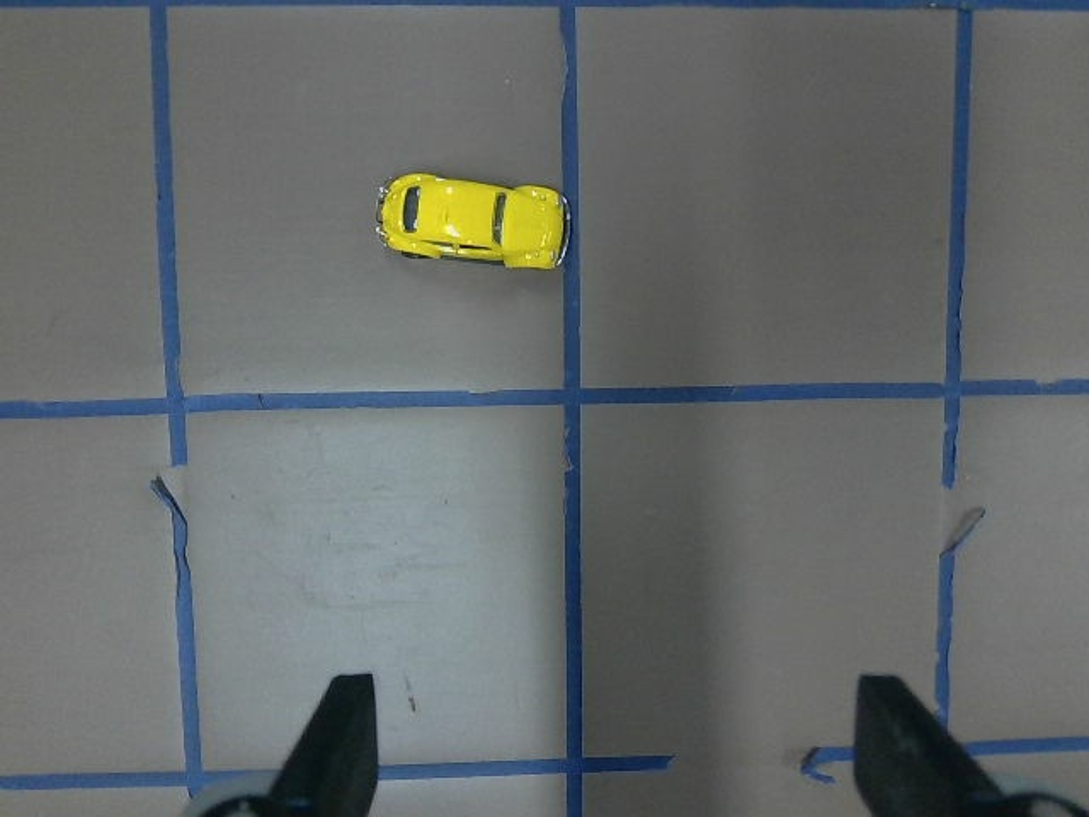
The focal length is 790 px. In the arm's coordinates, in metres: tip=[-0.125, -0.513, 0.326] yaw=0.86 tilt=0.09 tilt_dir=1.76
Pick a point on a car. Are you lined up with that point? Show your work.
Car: at (472, 223)
Where the gripper would land: (545, 478)
Error right in the picture ≈ -0.040 m
Error up in the picture ≈ 0.151 m
Picture right, in the arm's axes = (cos(yaw), sin(yaw)) = (cos(0.86), sin(0.86)) = (0.652, 0.758)
Picture up, in the arm's axes = (-sin(yaw), cos(yaw)) = (-0.758, 0.652)
Move = error right * picture right + error up * picture up = -0.040 * (0.652, 0.758) + 0.151 * (-0.758, 0.652) = (-0.141, 0.068) m
New position = tip + move = (-0.125, -0.513) + (-0.141, 0.068) = (-0.266, -0.445) m
Length of the move = sqrt((-0.141)^2 + 0.068^2) = 0.157 m
Lined up (within 0.02 m)? 0.157 >= 0.02, so no
